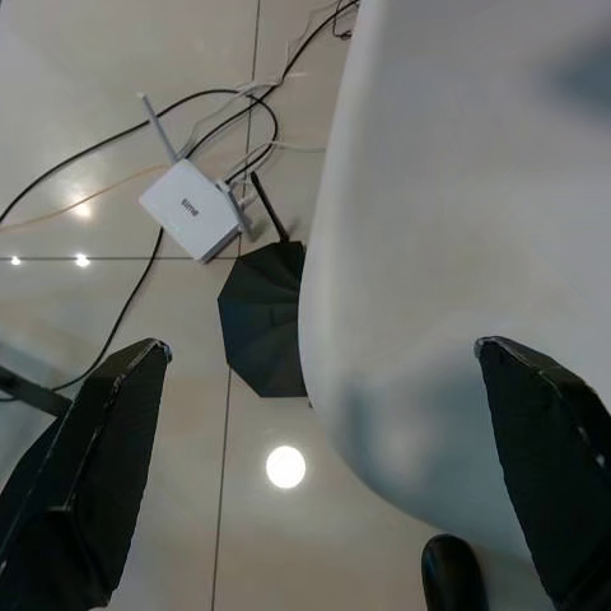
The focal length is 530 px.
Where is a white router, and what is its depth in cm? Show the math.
Pixel: (199, 213)
Edges: (144, 207), (191, 164)
Size in pixels = √((191 − 144)² + (207 − 164)²) = 64 px
Actual size ≈ 10.3 cm
Depth = focal length × actual size / size in pixels = 530 × 10.3 / 64 = 85.3 cm
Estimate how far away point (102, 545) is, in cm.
7.4
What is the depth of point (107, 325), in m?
0.833
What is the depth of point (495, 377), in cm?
10.4
